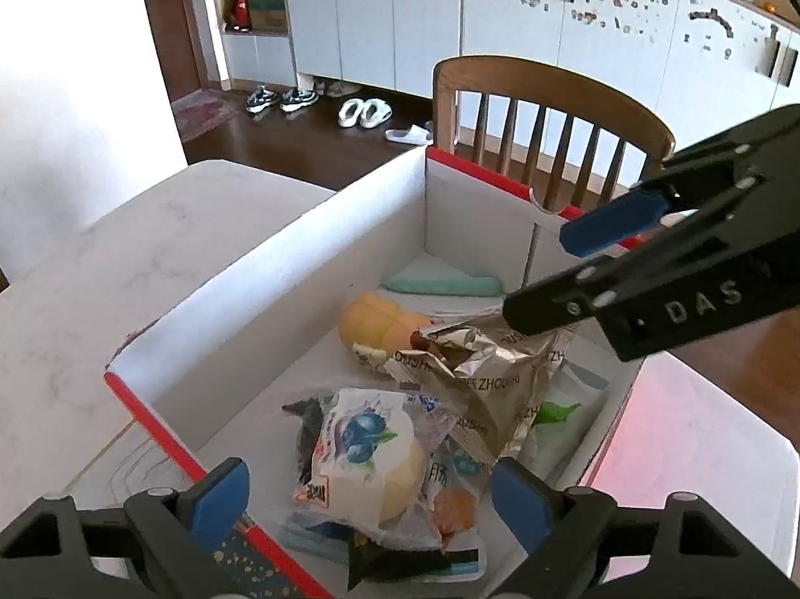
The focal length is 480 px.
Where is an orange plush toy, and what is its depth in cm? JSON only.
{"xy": [376, 328], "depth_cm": 31.4}
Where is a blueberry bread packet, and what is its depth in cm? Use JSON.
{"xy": [370, 463], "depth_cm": 21.1}
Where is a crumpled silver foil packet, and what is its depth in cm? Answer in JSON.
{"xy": [492, 373], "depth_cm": 25.5}
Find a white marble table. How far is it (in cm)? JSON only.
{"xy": [24, 341], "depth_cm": 39.2}
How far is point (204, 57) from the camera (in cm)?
255.4
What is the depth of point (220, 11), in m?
2.274
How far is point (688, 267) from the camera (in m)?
0.094
